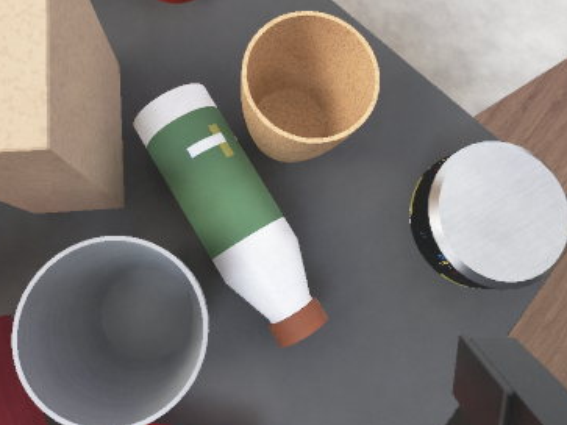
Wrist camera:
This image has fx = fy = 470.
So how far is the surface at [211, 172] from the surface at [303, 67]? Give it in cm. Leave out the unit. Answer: 8.9
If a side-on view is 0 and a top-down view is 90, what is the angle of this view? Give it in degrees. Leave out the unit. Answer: 79
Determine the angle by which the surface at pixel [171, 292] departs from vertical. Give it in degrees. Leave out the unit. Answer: 90
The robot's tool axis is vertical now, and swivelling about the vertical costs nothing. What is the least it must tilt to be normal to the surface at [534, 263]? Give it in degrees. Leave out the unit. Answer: 0
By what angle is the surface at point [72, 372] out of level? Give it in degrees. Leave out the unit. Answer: 87
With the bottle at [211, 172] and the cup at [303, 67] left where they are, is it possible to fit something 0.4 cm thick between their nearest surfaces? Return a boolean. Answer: True
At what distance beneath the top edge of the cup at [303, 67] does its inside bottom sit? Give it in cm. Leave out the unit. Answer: 7.1
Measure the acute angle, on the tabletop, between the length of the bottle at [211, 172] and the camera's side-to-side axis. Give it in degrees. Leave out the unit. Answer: 58
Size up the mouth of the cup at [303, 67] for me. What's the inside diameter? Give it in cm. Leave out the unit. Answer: 6.2
